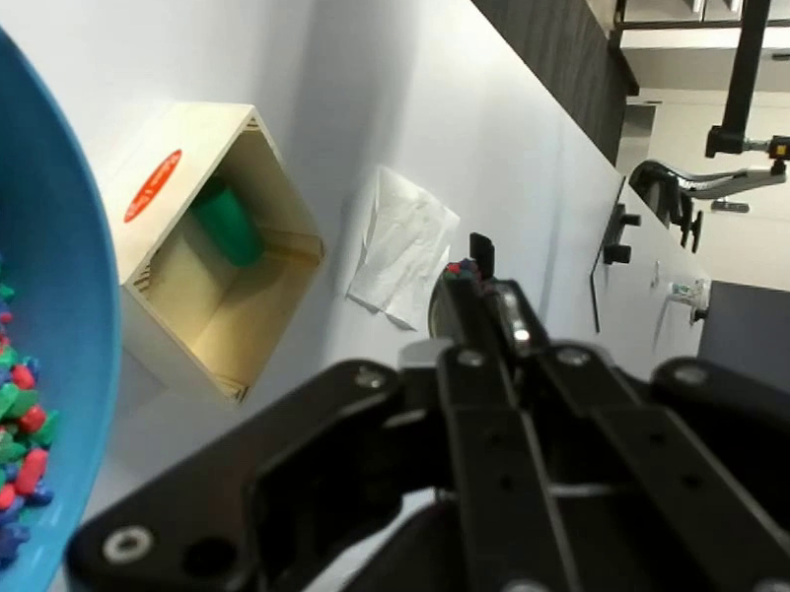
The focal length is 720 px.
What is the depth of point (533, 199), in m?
1.035
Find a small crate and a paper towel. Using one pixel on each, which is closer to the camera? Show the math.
Small crate: at (207, 307), depth ≈ 48.3 cm
Paper towel: at (413, 224), depth ≈ 71.8 cm
Compare the depths: 48.3 < 71.8
Closer: small crate
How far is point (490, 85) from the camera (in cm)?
85.1
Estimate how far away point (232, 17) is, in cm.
47.3
